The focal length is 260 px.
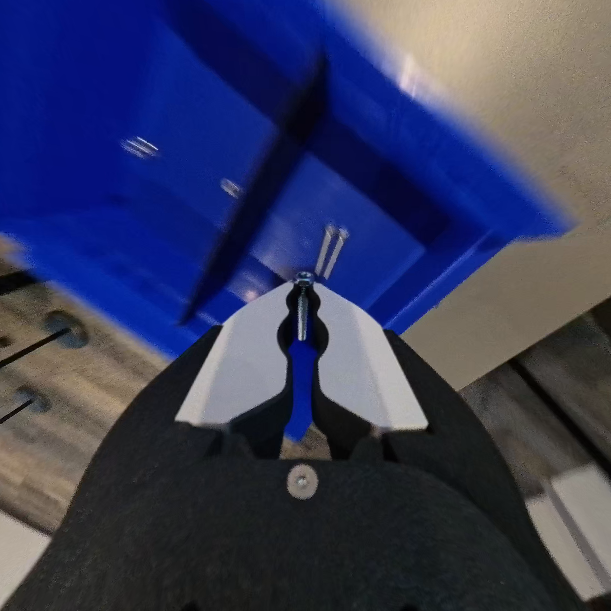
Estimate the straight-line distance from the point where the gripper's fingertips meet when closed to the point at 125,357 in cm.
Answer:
169.2

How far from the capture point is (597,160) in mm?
180

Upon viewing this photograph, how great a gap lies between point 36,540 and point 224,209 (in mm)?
4643

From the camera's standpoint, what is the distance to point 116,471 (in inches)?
2.11

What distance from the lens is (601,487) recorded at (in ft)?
3.737

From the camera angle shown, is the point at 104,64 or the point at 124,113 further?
the point at 124,113

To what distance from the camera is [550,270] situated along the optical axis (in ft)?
0.706

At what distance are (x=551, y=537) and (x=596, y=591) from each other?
0.178m

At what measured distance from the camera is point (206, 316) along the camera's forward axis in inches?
9.29

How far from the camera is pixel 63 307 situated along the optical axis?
137.3 cm

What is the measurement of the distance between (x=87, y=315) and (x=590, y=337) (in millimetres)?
2276

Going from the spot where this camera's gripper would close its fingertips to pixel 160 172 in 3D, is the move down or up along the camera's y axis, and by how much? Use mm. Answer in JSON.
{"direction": "up", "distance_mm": 112}

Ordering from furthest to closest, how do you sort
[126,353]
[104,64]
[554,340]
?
[126,353] > [554,340] > [104,64]

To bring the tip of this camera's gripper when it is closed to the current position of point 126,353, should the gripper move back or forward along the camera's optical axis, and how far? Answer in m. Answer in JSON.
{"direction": "forward", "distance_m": 1.299}

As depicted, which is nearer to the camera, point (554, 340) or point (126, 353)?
point (554, 340)

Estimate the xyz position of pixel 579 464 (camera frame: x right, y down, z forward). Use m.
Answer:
(1.264, 0.735, 1.183)

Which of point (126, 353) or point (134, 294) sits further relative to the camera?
point (126, 353)

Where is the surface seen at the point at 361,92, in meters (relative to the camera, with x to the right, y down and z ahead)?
(0.028, -0.106, 0.128)

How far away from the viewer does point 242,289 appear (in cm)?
27.3

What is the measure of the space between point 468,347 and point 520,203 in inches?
6.95

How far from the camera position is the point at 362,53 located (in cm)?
10.1

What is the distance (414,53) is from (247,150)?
13.4 centimetres

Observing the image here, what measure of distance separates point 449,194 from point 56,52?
0.818ft

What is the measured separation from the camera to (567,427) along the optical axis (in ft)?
2.271

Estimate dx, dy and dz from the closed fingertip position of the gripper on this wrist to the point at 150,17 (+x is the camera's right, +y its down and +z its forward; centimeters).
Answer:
(-10.5, -18.6, 3.1)

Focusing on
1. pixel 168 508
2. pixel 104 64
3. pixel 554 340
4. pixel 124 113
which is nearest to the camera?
pixel 168 508

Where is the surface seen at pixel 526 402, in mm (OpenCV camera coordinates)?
(949, 416, 1100)
